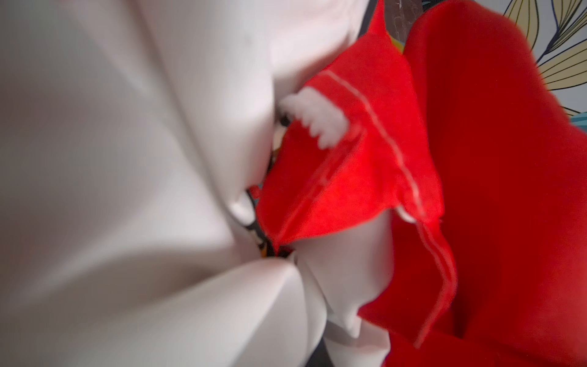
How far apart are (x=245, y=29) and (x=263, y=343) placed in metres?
0.08

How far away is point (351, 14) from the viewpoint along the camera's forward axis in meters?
0.07

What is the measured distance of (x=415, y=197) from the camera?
58 millimetres

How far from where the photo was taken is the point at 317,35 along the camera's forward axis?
2.44 inches

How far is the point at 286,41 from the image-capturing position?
0.06 m

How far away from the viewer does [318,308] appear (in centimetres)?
9.0

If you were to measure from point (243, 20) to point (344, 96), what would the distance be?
31 millimetres

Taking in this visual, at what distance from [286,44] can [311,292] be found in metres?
0.09

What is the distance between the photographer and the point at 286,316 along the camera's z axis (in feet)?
0.24

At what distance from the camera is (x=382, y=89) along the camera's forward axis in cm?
6.0

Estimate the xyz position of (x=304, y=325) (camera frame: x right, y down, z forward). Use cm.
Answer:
(0.4, 4.8, 7.3)

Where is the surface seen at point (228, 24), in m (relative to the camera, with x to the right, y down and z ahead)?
(-0.015, -0.034, 0.046)

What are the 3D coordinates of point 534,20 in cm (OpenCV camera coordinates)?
(46.5, -29.4, 39.5)

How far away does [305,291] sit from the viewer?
89mm

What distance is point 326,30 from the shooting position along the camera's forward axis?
0.06 meters

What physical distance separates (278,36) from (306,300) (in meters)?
0.09
